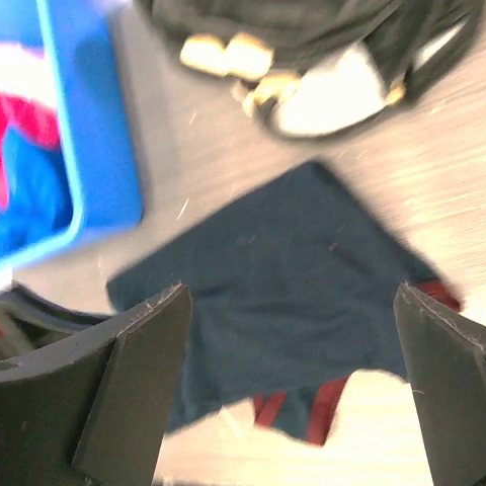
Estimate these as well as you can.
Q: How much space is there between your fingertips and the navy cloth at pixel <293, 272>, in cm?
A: 30.1cm
